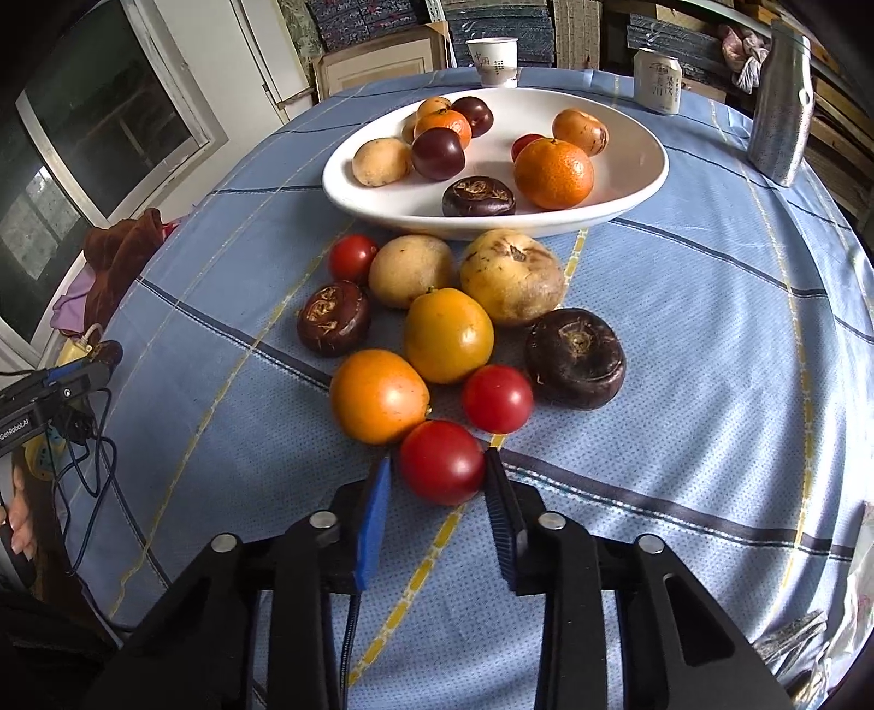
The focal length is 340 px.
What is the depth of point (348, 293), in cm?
16.1
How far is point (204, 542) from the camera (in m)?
0.13
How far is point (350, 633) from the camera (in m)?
0.10
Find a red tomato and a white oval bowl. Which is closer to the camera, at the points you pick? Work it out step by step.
Red tomato: at (441, 462), depth ≈ 10.6 cm
White oval bowl: at (627, 163), depth ≈ 18.1 cm
Depths: 10.6 < 18.1
Closer: red tomato
